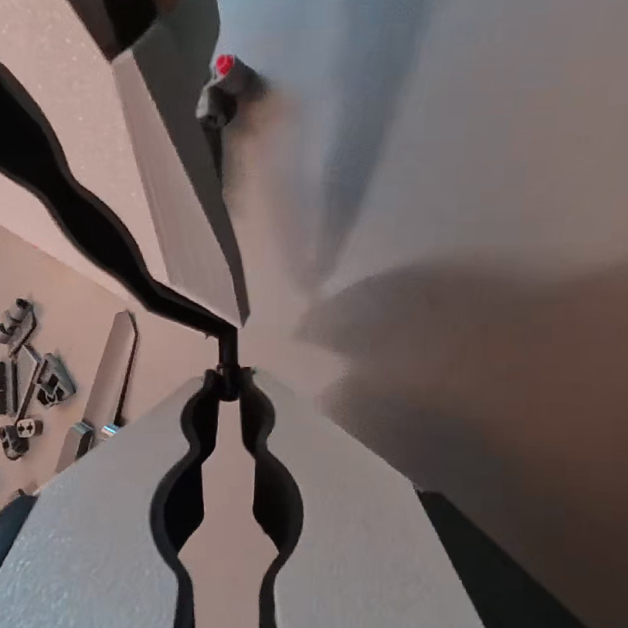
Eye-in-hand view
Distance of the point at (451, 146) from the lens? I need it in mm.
Roughly 159 mm.
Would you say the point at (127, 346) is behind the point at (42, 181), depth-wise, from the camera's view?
yep
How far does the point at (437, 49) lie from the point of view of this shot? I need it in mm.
The point at (437, 49) sits about 167 mm away.
